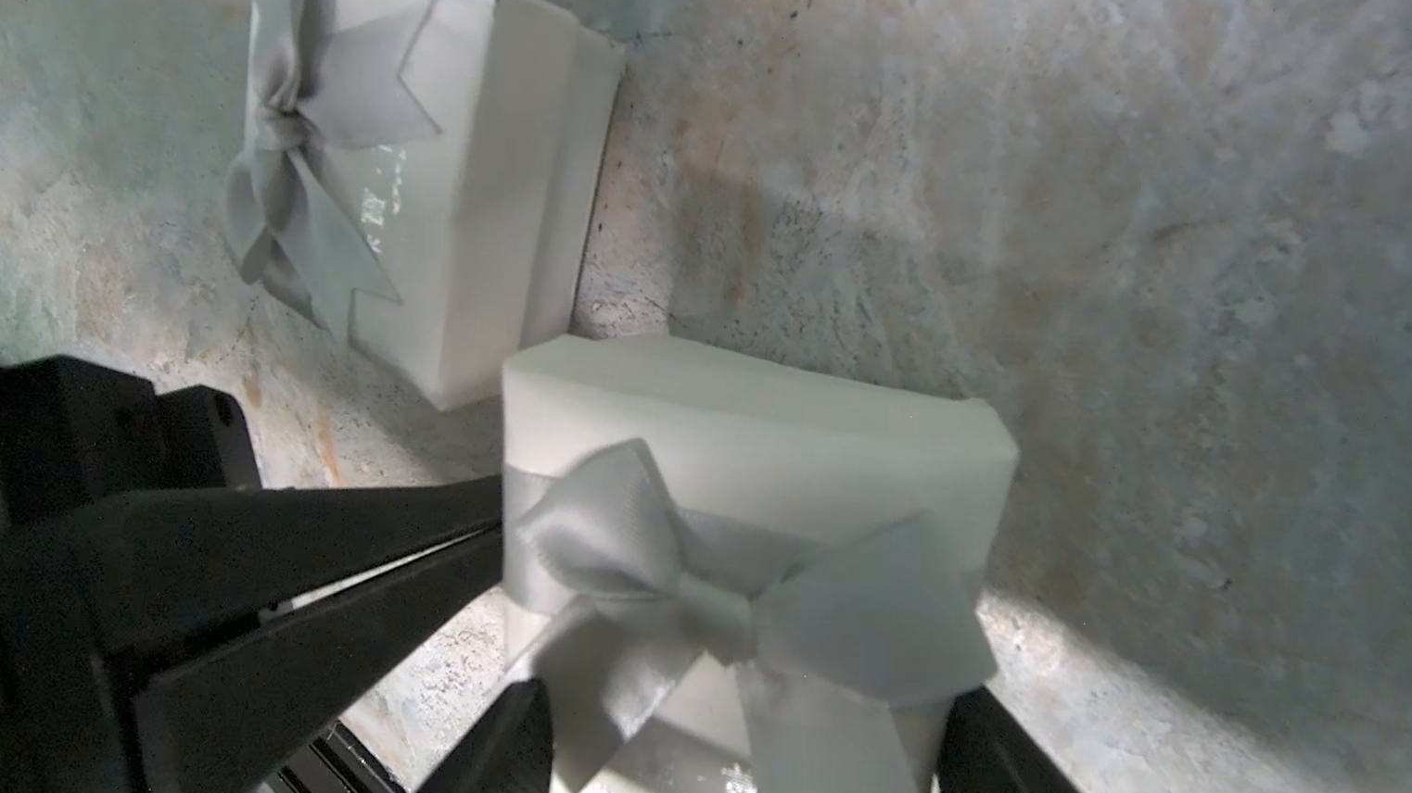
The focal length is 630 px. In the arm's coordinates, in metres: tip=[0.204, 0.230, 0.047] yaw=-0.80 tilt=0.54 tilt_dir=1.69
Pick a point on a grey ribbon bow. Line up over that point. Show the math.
Grey ribbon bow: pixel (668, 584)
Where the gripper would land: (732, 718)
Offset right in the picture ≈ -0.008 m
Offset up in the picture ≈ 0.022 m
Picture right, in the arm's axes = (cos(yaw), sin(yaw)) = (cos(-0.80), sin(-0.80)) = (0.697, -0.717)
Picture up, in the arm's axes = (-sin(yaw), cos(yaw)) = (0.717, 0.697)
Move = offset right × picture right + offset up × picture up = -0.008 × (0.697, -0.717) + 0.022 × (0.717, 0.697) = (0.010, 0.021) m
Goal = tip + move = (0.204, 0.230) + (0.010, 0.021) = (0.214, 0.251) m
Length of the move = √(0.010² + 0.021²) = 0.023 m
Lined up to begin with (within 0.02 m)? 0.023 ≥ 0.02, so no
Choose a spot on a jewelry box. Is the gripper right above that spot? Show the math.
Jewelry box: pixel (747, 426)
Where the gripper would land: (732, 718)
Offset right in the picture ≈ 0.001 m
Offset up in the picture ≈ 0.043 m
Picture right, in the arm's axes = (cos(yaw), sin(yaw)) = (cos(-0.80), sin(-0.80)) = (0.697, -0.717)
Picture up, in the arm's axes = (-sin(yaw), cos(yaw)) = (0.717, 0.697)
Move = offset right × picture right + offset up × picture up = 0.001 × (0.697, -0.717) + 0.043 × (0.717, 0.697) = (0.032, 0.029) m
Goal = tip + move = (0.204, 0.230) + (0.032, 0.029) = (0.236, 0.259) m
Length of the move = √(0.032² + 0.029²) = 0.043 m
Lined up (within 0.02 m)? 0.043 ≥ 0.02, so no
